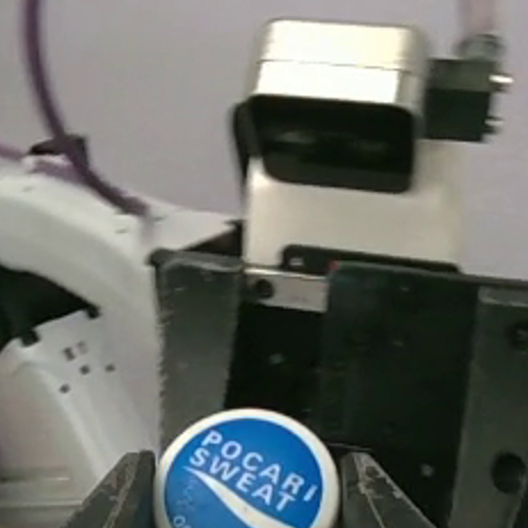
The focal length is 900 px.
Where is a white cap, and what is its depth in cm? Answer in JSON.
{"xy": [243, 481], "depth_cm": 13.2}
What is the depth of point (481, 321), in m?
0.210
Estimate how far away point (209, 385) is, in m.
0.227
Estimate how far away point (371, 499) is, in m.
0.117
